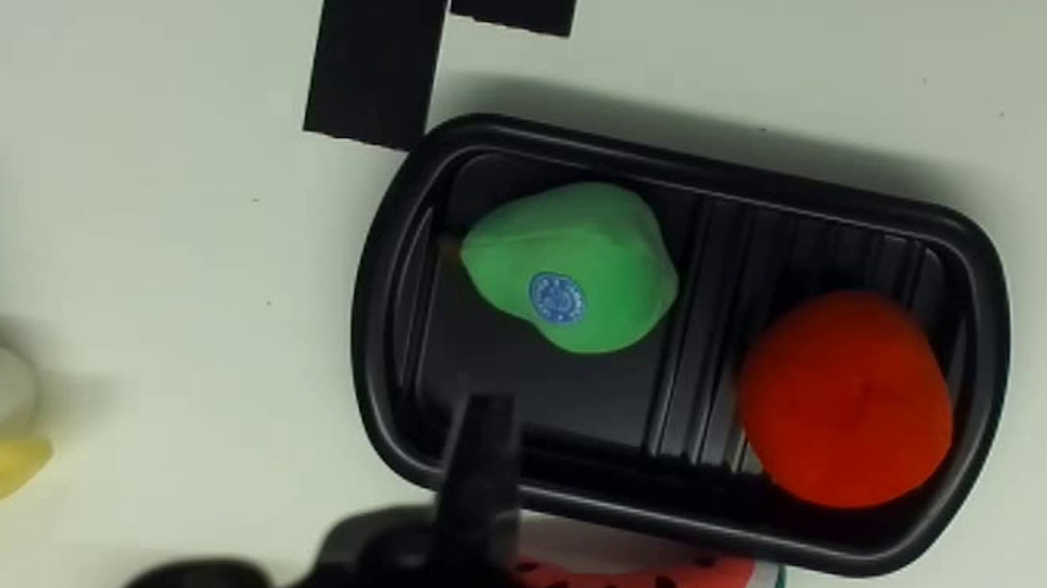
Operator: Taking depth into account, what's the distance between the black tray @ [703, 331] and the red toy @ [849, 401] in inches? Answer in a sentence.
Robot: As the crow flies, the black tray @ [703, 331] to the red toy @ [849, 401] is 3.3 in.
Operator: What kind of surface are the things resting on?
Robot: They are resting on a plain, pale, whitish surface.
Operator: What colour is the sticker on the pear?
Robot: The sticker is blue.
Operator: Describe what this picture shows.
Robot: A green pear and a rounded red object sit in a black tray on a pale surface, with part of a dark gripper at the bottom, black strips at the top and a yellow object at the left edge.
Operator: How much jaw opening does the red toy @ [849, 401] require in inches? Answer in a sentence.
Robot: The true width of the red toy @ [849, 401] is 3.0 in.
